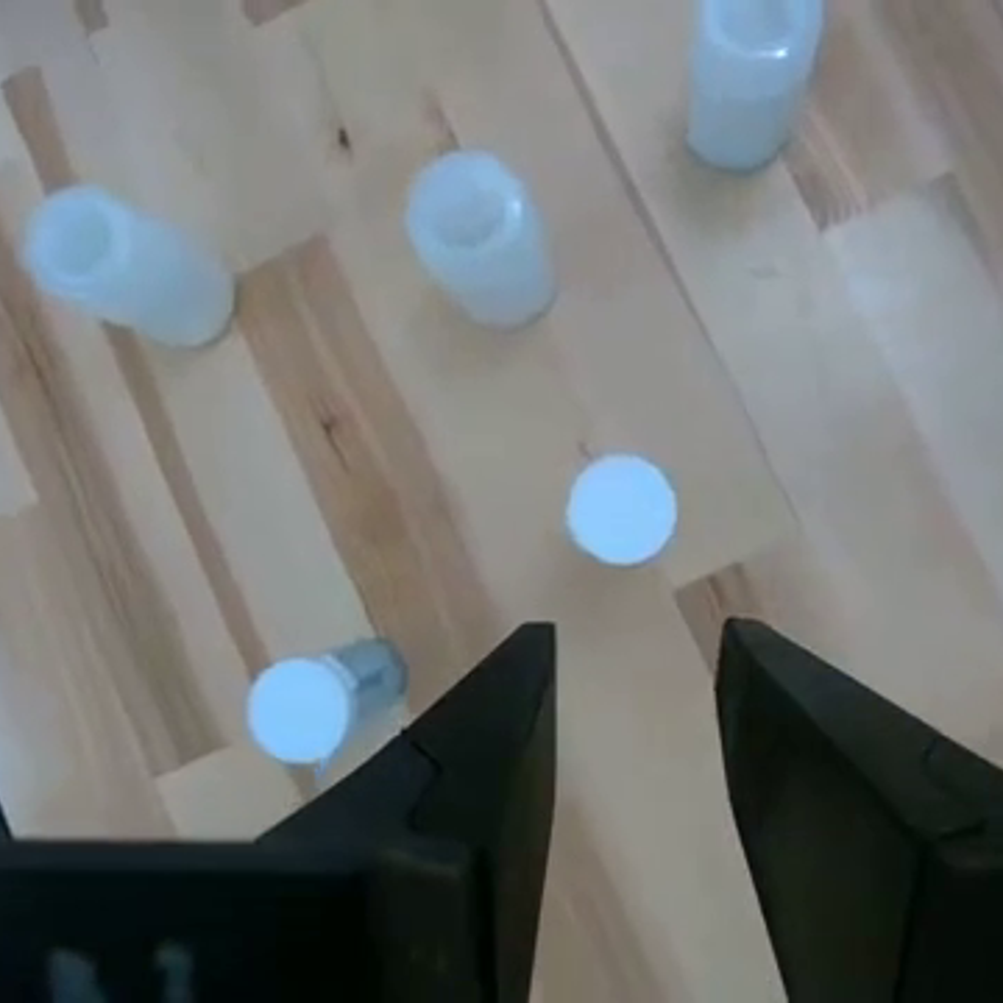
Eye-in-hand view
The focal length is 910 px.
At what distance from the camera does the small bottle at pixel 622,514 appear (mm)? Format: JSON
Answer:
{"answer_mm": 217}
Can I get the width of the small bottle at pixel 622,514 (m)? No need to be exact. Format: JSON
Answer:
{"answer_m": 0.03}
